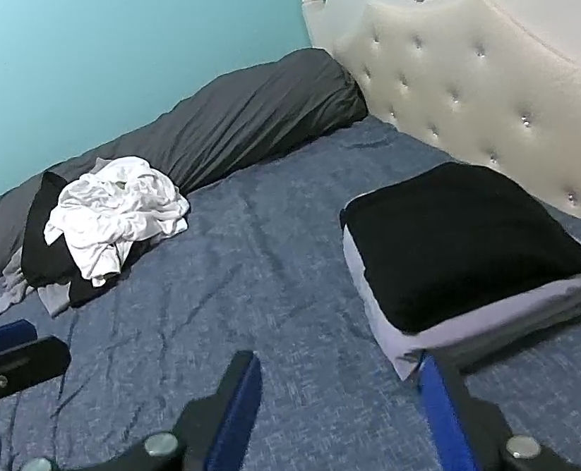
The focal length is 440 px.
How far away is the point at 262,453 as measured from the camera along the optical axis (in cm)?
44.4

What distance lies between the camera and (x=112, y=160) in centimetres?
120.8

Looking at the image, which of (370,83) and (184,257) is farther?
(370,83)

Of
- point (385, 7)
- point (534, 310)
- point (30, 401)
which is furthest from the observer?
point (385, 7)

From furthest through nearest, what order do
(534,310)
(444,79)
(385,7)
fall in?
(385,7) > (444,79) > (534,310)

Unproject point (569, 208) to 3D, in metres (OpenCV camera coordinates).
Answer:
(0.418, -0.045, 0.554)

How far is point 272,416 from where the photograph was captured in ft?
1.601

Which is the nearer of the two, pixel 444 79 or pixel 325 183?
pixel 444 79

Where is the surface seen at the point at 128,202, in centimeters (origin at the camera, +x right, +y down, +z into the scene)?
(-40.1, -8.3, 101.0)

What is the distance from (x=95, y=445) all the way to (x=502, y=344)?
564 mm

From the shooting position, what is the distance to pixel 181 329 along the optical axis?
705mm

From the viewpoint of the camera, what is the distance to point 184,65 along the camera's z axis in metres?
1.375

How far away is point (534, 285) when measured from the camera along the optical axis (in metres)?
0.386

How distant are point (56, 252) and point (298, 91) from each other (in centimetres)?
76.6

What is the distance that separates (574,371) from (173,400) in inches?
20.41

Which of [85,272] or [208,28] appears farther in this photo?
[208,28]

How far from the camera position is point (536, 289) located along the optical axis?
0.387m

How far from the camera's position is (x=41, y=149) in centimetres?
134.2

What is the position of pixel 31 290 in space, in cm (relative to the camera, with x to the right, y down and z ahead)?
(-69.5, 13.7, 99.7)

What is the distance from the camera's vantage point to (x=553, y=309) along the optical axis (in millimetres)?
388

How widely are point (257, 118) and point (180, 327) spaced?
2.129ft

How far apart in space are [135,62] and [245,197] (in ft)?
2.283

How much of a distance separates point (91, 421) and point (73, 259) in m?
0.486
